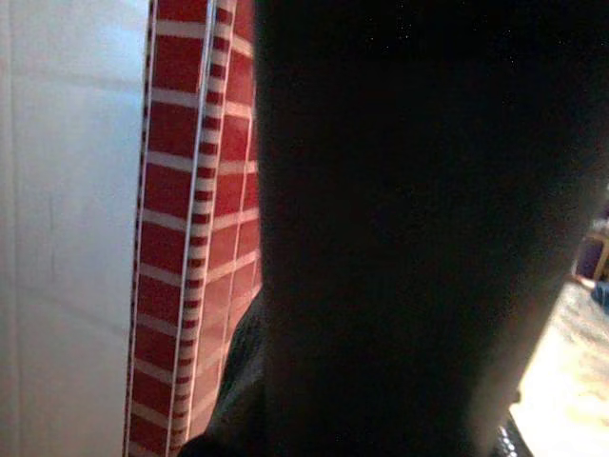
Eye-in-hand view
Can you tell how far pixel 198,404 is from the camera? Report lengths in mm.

349 mm

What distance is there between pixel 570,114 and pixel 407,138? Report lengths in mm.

26 mm

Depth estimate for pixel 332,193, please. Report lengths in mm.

65 mm

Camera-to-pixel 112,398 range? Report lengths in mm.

382 mm

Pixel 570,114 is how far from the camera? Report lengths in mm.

61 mm

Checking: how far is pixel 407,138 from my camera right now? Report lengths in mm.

63 mm

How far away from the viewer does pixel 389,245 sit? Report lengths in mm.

66 mm

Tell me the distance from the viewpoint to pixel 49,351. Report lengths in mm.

416 mm

